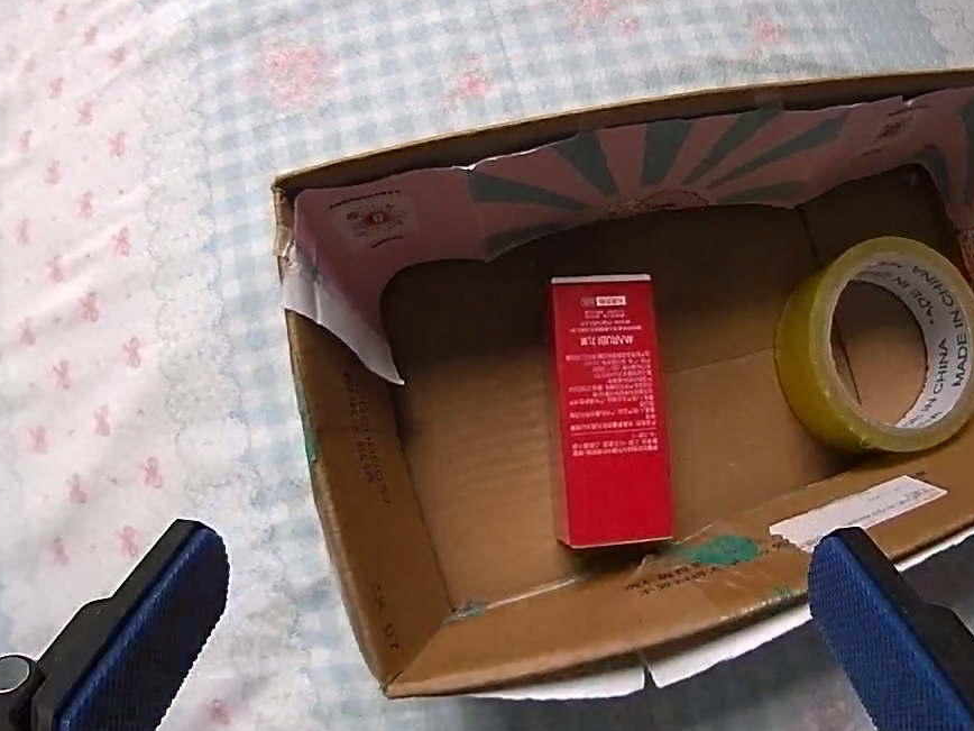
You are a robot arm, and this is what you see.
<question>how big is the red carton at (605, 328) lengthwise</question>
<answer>104 millimetres</answer>
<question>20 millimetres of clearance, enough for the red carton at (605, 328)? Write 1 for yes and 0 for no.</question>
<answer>0</answer>
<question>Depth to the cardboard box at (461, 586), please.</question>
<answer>284 millimetres</answer>
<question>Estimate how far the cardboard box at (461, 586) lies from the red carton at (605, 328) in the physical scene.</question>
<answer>126 millimetres</answer>
